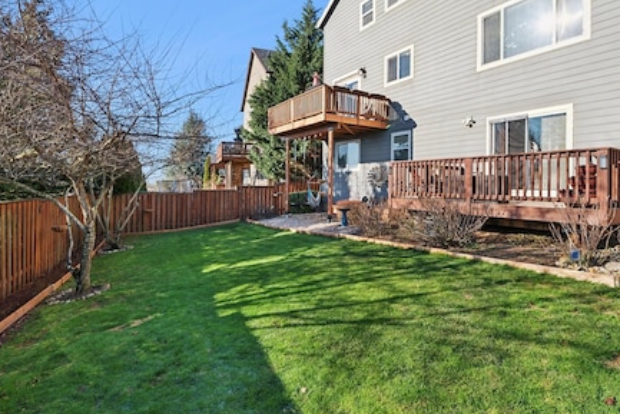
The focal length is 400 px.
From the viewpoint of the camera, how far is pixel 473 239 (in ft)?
23.9

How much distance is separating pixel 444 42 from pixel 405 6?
226cm

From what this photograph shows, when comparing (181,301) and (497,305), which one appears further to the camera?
(181,301)

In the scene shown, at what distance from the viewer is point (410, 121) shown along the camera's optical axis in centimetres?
1212

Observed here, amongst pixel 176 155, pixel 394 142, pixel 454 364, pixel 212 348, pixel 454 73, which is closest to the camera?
pixel 454 364

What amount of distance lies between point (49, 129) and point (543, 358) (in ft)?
18.8

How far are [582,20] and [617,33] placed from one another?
0.78 m

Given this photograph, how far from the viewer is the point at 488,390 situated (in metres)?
2.79

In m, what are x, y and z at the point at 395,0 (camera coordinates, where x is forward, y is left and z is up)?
(12.75, -2.77, 6.69)

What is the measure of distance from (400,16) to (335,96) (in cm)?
342

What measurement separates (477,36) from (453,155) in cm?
305

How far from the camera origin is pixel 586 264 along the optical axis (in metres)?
5.24

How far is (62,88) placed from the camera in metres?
4.80

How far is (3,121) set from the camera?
435 centimetres

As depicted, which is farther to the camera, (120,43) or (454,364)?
(120,43)

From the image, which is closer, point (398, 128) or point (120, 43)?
point (120, 43)

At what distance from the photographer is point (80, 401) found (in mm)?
2928

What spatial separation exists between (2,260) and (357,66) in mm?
12526

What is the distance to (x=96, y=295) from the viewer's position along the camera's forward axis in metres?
5.48

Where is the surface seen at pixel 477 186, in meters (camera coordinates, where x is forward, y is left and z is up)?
(7.60, -3.13, 0.39)

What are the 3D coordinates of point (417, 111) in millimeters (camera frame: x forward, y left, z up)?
(11879, -3181, 2874)

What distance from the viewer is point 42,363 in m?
3.55

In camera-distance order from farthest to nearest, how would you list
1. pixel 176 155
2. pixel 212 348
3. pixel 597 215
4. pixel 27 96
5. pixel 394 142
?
pixel 394 142, pixel 176 155, pixel 597 215, pixel 27 96, pixel 212 348
